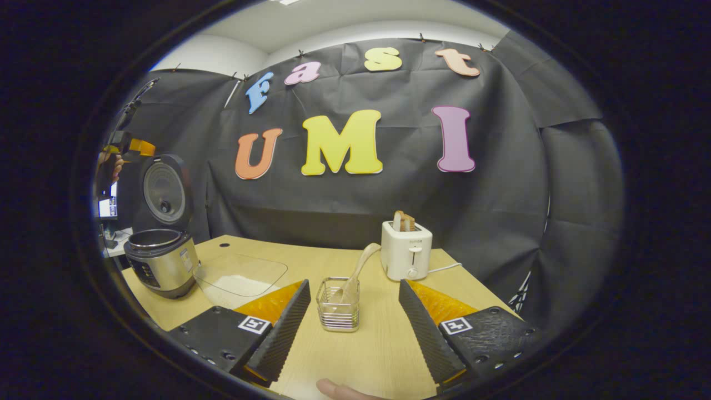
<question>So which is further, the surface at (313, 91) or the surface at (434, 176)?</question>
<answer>the surface at (313, 91)</answer>
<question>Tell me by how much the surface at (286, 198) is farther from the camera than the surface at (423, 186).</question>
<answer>~5.7 in</answer>
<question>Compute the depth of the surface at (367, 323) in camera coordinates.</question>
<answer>~10.8 in</answer>
